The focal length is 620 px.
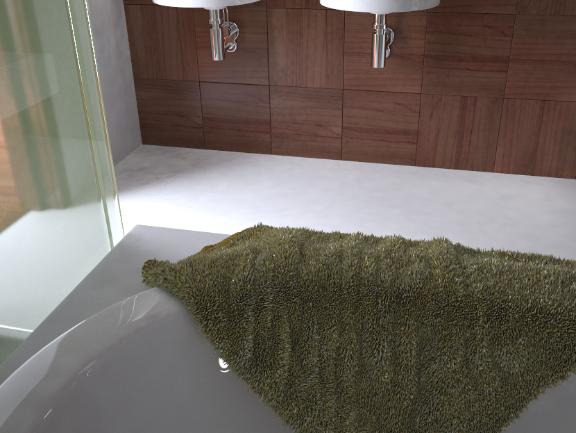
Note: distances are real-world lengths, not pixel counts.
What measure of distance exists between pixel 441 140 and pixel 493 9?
0.54 meters

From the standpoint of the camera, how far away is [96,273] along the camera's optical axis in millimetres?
1101

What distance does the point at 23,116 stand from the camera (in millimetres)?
903

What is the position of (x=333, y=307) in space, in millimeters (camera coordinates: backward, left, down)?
(-960, -71, 141)

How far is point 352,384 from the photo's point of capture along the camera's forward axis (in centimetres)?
99

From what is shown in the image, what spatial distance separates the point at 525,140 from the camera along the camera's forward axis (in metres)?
2.43

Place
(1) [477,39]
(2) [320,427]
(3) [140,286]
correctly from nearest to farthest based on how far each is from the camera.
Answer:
(2) [320,427]
(3) [140,286]
(1) [477,39]

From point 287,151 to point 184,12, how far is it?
0.73 m

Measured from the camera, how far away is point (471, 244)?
2.03 m

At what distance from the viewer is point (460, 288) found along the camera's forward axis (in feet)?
3.07

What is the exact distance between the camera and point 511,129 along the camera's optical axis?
242 cm

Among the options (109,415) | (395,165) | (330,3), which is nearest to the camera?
(109,415)

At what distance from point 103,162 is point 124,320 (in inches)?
13.5

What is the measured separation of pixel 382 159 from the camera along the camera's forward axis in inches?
103

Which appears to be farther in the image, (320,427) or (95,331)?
(320,427)

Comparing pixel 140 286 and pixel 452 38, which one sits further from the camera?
pixel 452 38

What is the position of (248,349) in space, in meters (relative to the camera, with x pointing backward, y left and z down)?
(-0.96, 0.06, 0.20)

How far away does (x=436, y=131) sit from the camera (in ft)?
8.21

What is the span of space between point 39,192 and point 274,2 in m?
1.70

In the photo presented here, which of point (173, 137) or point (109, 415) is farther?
point (173, 137)

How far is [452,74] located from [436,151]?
1.07ft

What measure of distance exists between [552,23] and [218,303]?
1.85 metres

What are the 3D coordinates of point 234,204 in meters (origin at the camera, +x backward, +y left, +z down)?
(-2.32, 0.20, -0.04)
